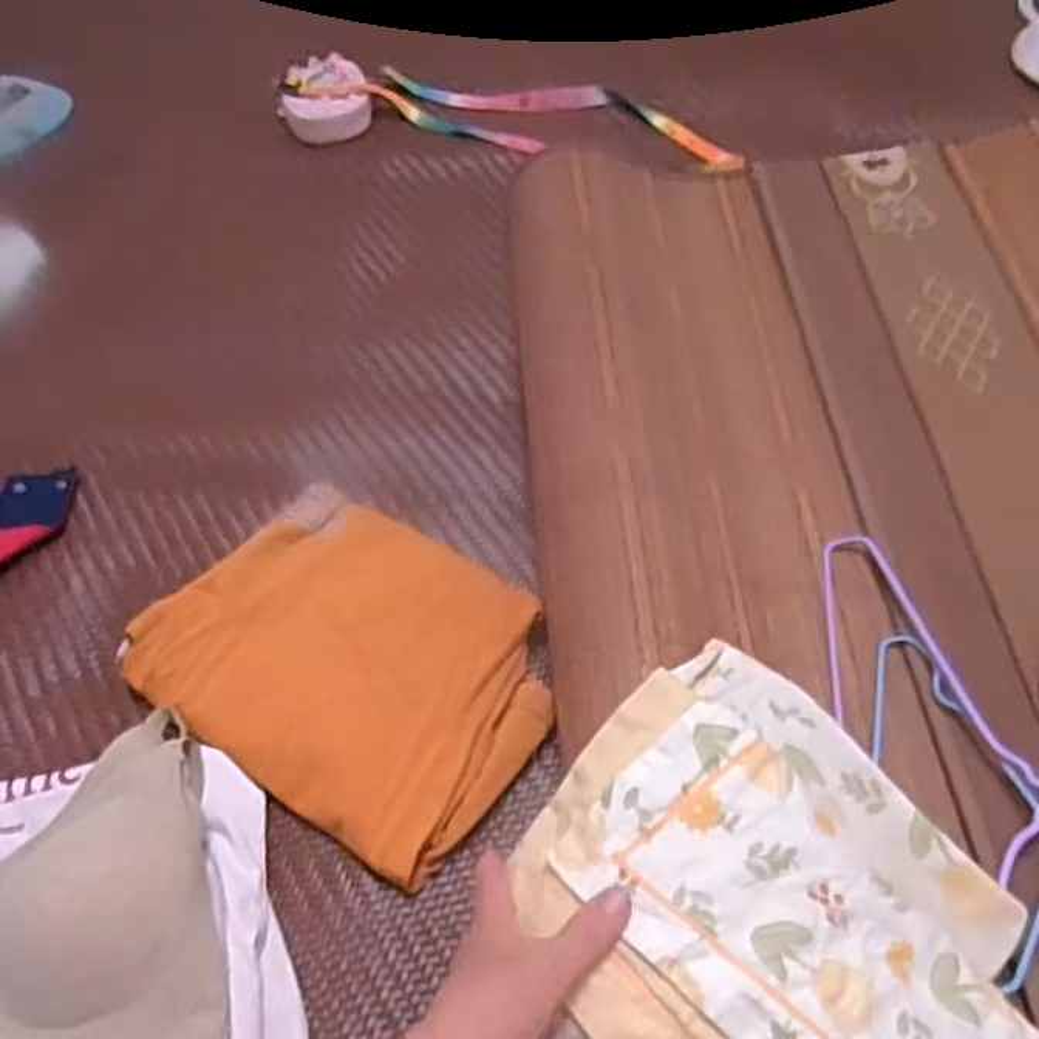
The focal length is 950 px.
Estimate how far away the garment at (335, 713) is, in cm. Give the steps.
Endpoints: (220, 559), (512, 782)
Physical span ≈ 27.2 cm
Span in pixels = sqrt((512 - 220)^2 + (782 - 559)^2) = 367 px
Distance = focal length * physical span / span in pixels = 950 * 27.2 / 367 = 70.4 cm
